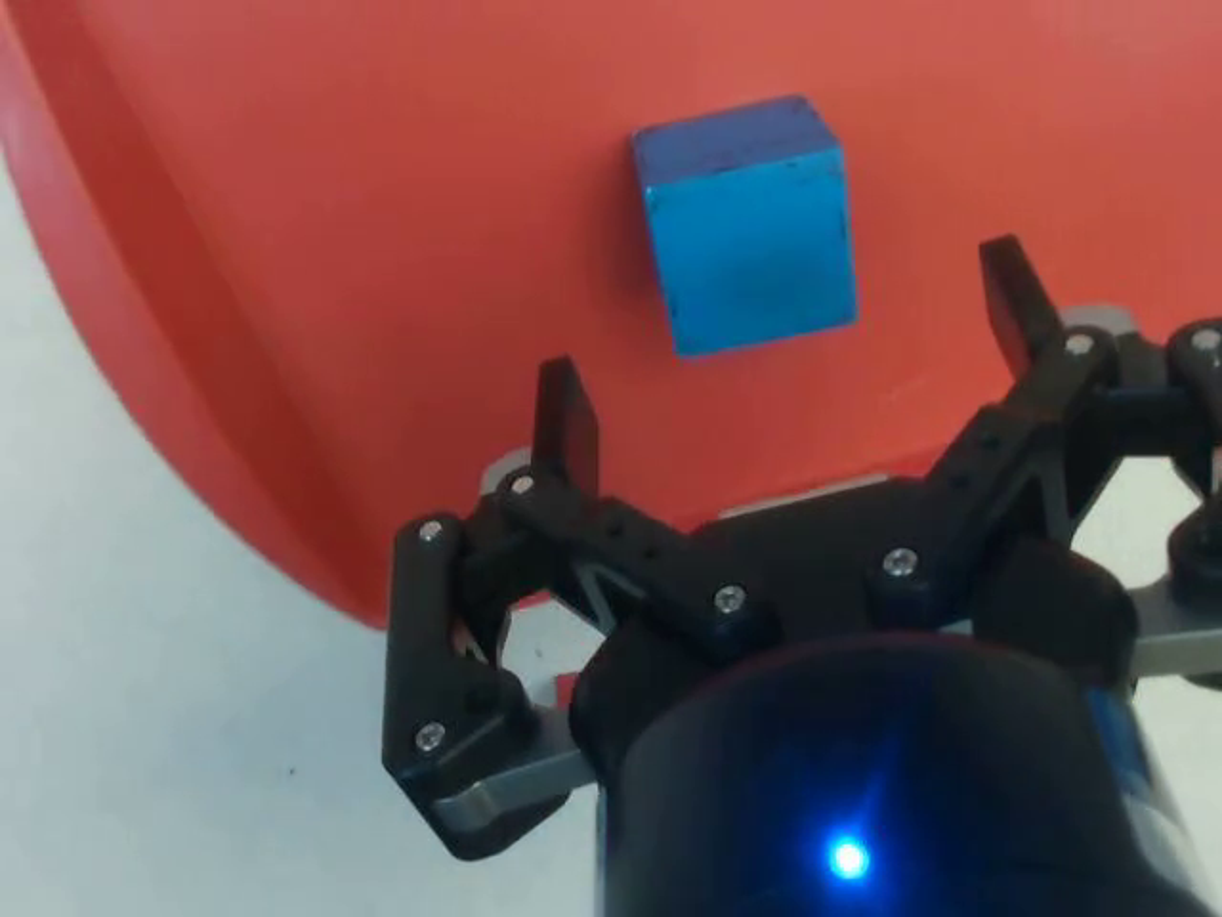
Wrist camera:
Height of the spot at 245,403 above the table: 0.02 m
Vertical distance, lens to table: 0.33 m
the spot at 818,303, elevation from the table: 0.05 m
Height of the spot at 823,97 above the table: 0.00 m
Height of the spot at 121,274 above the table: 0.03 m
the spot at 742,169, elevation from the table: 0.05 m
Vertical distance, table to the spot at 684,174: 0.05 m
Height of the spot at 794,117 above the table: 0.02 m
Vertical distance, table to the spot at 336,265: 0.00 m
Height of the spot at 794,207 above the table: 0.05 m
